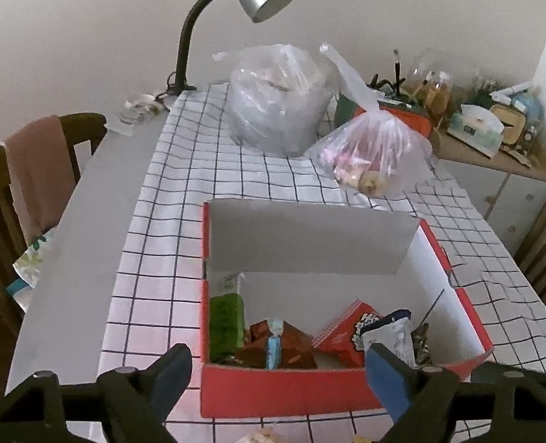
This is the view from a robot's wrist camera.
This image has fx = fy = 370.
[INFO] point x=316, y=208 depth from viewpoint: 18 in.
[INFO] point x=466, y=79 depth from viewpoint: 42 in.
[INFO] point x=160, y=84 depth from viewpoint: 40 in.
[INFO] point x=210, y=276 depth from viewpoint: 19 in.
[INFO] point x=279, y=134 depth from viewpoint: 29 in.
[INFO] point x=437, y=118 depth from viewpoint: 38 in.
